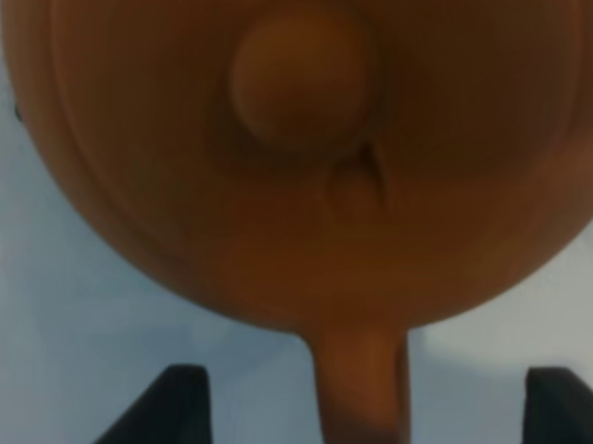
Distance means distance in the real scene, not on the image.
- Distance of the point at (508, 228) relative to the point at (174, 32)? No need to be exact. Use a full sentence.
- From the point at (174, 32) to the point at (508, 228) it is 5 cm.
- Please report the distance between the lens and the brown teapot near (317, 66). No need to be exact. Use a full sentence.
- The distance from the camera to the brown teapot near (317, 66) comes out to 9 cm.
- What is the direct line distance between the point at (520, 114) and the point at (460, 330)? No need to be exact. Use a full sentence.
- The vector from the point at (520, 114) to the point at (460, 330) has a length of 8 cm.
